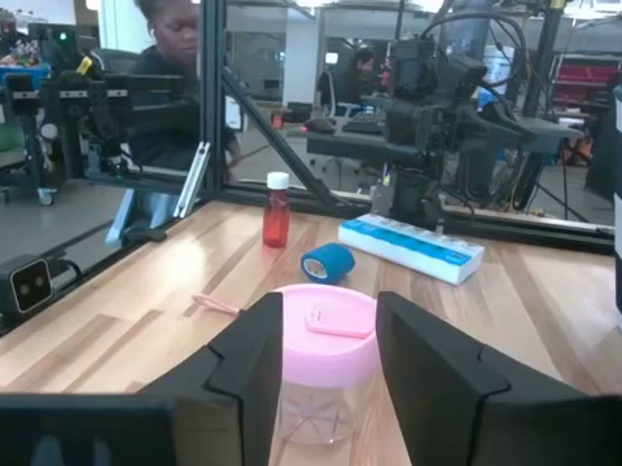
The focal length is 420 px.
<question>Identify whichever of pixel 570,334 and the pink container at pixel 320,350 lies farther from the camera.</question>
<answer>pixel 570,334</answer>
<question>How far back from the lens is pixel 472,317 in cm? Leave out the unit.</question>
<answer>47.6</answer>
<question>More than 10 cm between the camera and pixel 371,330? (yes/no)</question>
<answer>Yes.</answer>
